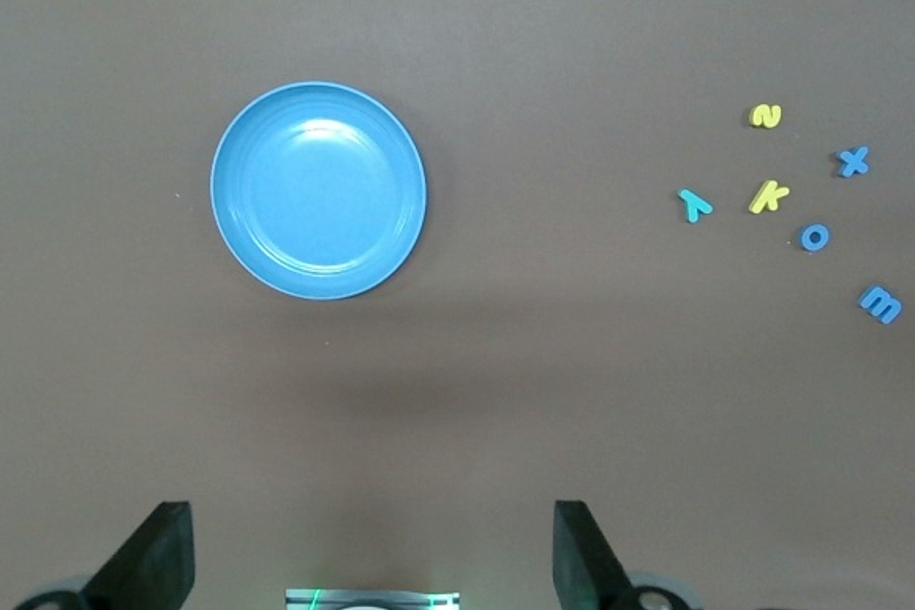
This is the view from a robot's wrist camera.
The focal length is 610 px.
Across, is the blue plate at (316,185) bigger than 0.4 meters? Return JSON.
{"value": false}
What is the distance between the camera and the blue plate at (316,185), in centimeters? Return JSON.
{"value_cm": 57.0}
